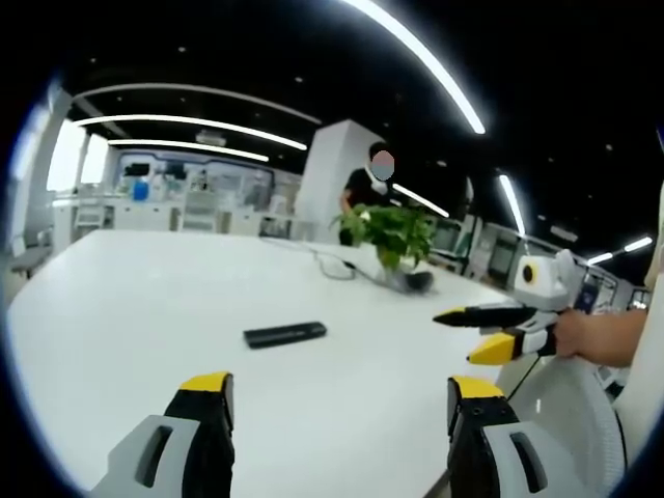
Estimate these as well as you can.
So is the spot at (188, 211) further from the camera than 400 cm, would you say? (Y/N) N
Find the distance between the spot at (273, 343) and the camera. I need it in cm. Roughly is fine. 32
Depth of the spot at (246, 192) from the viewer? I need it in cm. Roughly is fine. 371
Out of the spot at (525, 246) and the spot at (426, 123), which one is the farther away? spot at (525, 246)
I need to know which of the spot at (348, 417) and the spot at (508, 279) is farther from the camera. spot at (508, 279)
